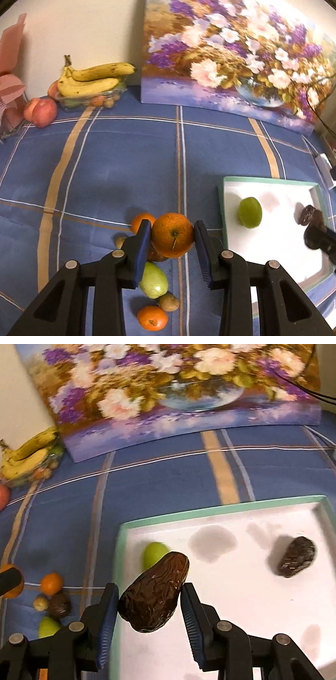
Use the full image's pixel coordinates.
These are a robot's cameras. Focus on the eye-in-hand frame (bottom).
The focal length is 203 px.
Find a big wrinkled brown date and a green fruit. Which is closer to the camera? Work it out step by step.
Big wrinkled brown date: at (154, 595), depth ≈ 10.9 cm
Green fruit: at (154, 554), depth ≈ 22.3 cm
Depths: 10.9 < 22.3
Answer: big wrinkled brown date
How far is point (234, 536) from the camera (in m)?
0.241
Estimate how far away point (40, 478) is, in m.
0.459
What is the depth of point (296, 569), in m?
0.176
